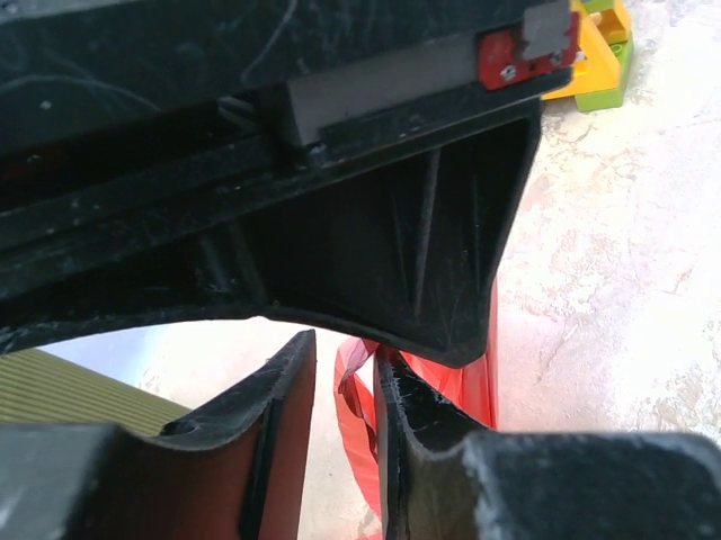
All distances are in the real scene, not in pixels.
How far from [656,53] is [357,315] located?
0.392 metres

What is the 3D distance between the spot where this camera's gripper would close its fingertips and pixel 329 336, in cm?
26.0

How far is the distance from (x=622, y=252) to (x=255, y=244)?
0.287 metres

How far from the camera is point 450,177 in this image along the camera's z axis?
3.77 inches

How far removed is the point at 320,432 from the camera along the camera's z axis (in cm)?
36.0

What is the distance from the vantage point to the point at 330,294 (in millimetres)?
93

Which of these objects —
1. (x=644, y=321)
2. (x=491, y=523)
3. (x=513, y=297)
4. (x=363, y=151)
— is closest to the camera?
(x=491, y=523)

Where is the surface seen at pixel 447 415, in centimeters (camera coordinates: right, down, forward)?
(1.5, 2.7, 8.2)

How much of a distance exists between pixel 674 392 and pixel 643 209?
12.4 cm

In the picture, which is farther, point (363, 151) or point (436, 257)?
point (436, 257)

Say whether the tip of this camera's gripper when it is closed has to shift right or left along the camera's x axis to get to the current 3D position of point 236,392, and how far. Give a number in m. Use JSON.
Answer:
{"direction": "left", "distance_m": 0.020}

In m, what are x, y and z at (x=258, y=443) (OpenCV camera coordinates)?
(-0.017, 0.027, 0.070)

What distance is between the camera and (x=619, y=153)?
0.326 meters

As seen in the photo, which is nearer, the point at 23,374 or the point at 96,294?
the point at 96,294

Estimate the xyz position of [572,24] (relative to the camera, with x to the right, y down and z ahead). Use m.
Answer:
(0.031, -0.038, 0.065)

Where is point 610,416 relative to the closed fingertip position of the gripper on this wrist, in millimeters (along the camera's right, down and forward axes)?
(148, 58, 103)

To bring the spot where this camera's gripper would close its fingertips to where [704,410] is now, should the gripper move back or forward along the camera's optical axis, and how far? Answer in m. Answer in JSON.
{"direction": "forward", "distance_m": 0.080}

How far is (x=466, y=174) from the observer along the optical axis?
9.7 centimetres

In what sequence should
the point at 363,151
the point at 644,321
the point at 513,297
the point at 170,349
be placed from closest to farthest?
the point at 363,151 → the point at 644,321 → the point at 513,297 → the point at 170,349

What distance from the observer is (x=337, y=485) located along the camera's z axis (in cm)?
32.8

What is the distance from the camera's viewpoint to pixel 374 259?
3.76 inches

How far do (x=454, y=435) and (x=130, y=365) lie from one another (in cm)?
61.2

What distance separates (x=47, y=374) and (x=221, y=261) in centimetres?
29.0

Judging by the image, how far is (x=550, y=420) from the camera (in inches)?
10.55

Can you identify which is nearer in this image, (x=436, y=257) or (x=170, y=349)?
(x=436, y=257)

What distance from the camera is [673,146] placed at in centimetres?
30.6

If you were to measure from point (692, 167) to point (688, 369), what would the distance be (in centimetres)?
14.1
